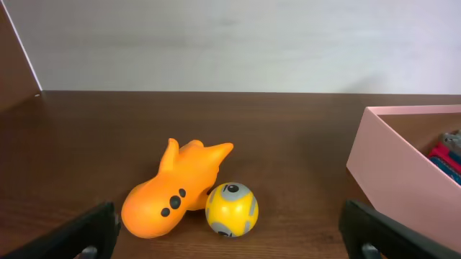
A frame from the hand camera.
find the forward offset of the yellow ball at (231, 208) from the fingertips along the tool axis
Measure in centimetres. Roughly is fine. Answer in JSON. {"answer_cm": 11}
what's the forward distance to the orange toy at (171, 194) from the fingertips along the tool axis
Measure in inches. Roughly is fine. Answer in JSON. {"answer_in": 5}
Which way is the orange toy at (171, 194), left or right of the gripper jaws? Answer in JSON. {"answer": "left"}
